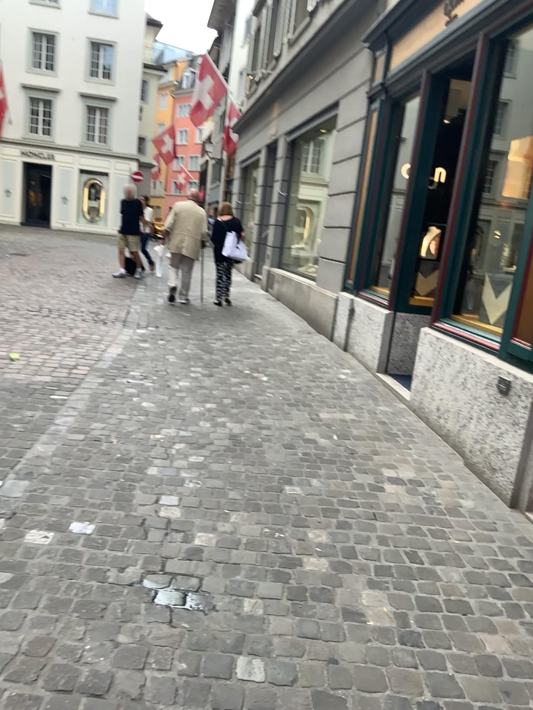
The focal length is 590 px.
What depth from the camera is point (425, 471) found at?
3.45 m

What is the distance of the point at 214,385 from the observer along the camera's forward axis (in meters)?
4.73

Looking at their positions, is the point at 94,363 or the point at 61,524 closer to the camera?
the point at 61,524

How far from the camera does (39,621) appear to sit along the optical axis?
1901 millimetres

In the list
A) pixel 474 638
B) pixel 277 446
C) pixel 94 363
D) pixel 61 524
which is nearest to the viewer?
pixel 474 638

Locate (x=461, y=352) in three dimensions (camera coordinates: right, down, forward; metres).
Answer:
(1.27, 0.03, 3.86)

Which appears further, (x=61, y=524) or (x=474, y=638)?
(x=61, y=524)

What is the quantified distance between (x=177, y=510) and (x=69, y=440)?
946 millimetres

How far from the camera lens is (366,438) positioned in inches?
155

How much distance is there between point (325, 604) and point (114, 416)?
2.09 m

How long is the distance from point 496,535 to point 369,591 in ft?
2.83

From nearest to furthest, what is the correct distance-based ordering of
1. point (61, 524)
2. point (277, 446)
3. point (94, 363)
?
point (61, 524)
point (277, 446)
point (94, 363)

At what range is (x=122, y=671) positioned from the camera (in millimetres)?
1738

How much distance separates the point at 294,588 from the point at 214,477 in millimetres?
994

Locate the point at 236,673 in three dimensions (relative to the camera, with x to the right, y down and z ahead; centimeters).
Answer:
(-9, 98, 178)

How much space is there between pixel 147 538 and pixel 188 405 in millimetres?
1796

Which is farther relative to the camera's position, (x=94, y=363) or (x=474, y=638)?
(x=94, y=363)

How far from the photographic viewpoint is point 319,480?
322 cm

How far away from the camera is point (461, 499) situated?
10.3 feet

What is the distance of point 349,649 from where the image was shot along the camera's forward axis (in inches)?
76.3

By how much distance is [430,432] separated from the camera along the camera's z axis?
4.18m

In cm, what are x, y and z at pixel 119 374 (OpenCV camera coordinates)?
(-115, 21, 467)

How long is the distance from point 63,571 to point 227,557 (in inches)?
24.7
